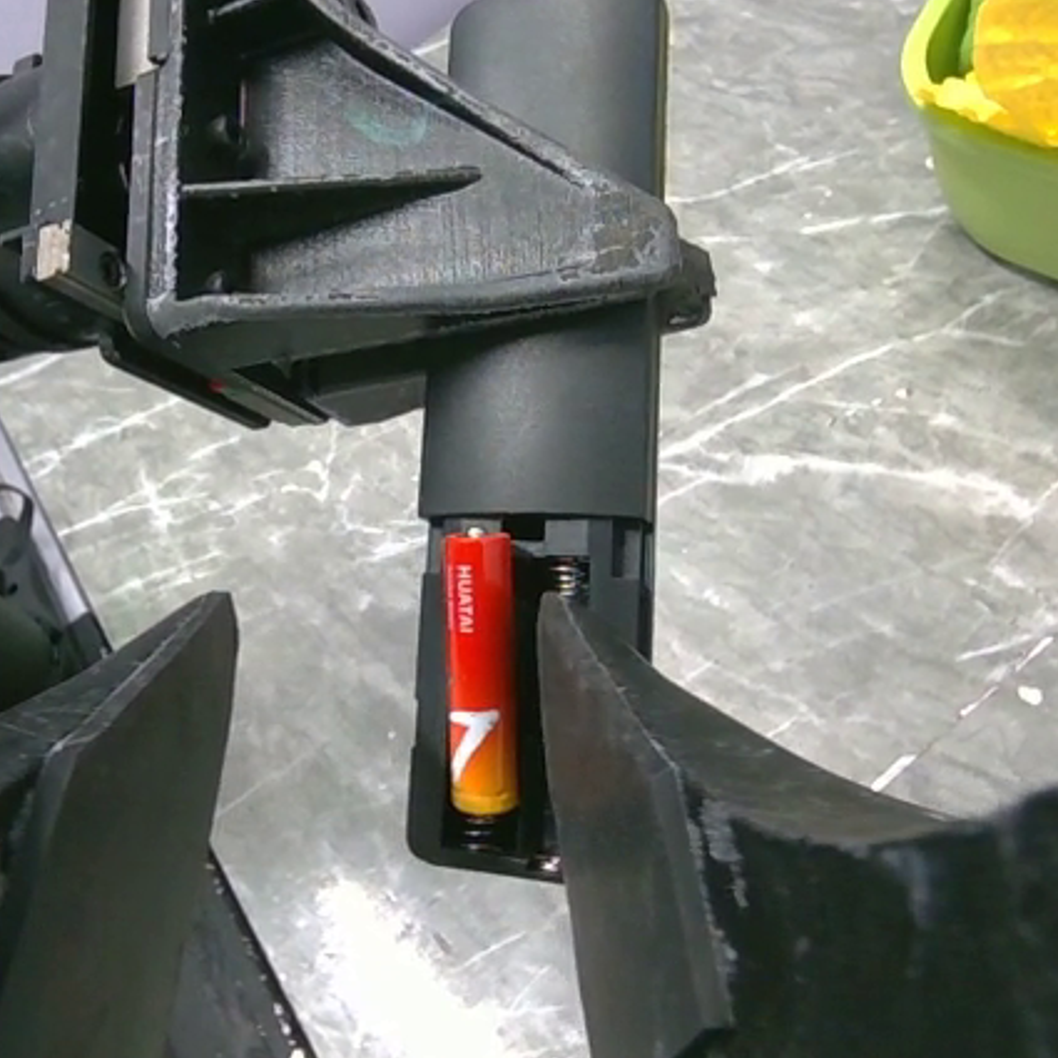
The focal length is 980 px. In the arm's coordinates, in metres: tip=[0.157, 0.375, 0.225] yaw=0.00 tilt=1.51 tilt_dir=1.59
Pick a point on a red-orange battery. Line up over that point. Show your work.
Red-orange battery: at (481, 616)
Going straight down, the gripper lands at: (632, 925)
Offset right in the picture ~ 0.015 m, ignoring height (the point only appears left of the landing spot because of the viewpoint)
Offset up in the picture ~ -0.003 m
Picture right, in the arm's axes = (cos(yaw), sin(yaw)) = (cos(0.00), sin(0.00)) = (1.000, 0.000)
Picture up, in the arm's axes = (-sin(yaw), cos(yaw)) = (0.000, 1.000)
Move = offset right * picture right + offset up * picture up = 0.015 * (1.000, 0.000) + (-0.003) * (0.000, 1.000) = (0.015, -0.003) m
New position = tip + move = (0.157, 0.375) + (0.015, -0.003) = (0.172, 0.372) m
Distance to move = sqrt(0.015**2 + (-0.003)**2) = 0.015 m
Already lined up (within 0.02 m)? 0.015 < 0.02, so yes
